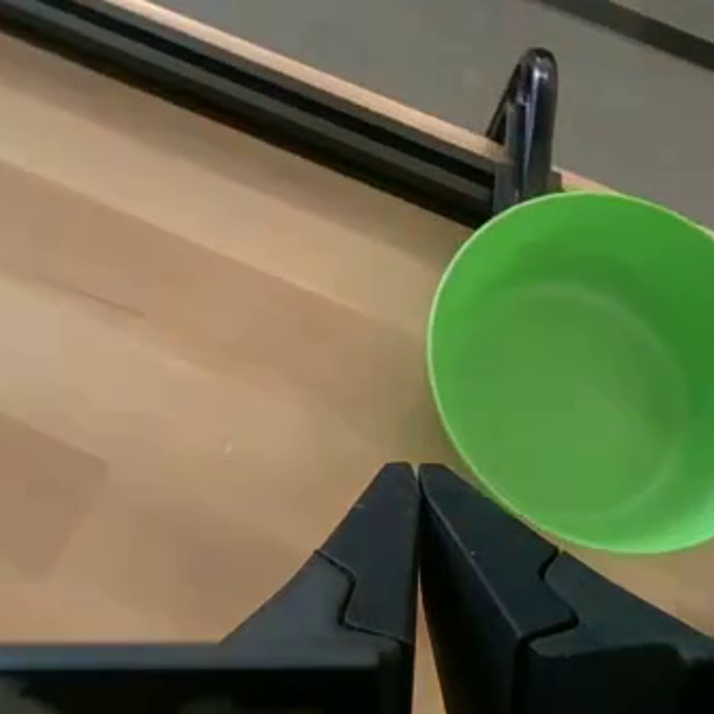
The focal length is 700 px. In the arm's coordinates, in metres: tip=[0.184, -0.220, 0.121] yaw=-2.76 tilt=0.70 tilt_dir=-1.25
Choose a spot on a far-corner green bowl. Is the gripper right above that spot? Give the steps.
Far-corner green bowl: pixel (612, 369)
Going straight down, the gripper lands at: (377, 570)
Offset right in the picture ≈ 0.091 m
Offset up in the picture ≈ 0.076 m
Picture right, in the arm's axes = (cos(yaw), sin(yaw)) = (cos(-2.76), sin(-2.76)) = (-0.928, -0.372)
Picture up, in the arm's axes = (-sin(yaw), cos(yaw)) = (0.372, -0.928)
Move = offset right · picture right + offset up · picture up = 0.091 · (-0.928, -0.372) + 0.076 · (0.372, -0.928) = (-0.056, -0.104) m
Goal = tip + move = (0.184, -0.220) + (-0.056, -0.104) = (0.128, -0.324) m
Length of the move = √((-0.056)² + (-0.104)²) = 0.118 m
Lined up (within 0.02 m)? 0.118 ≥ 0.02, so no
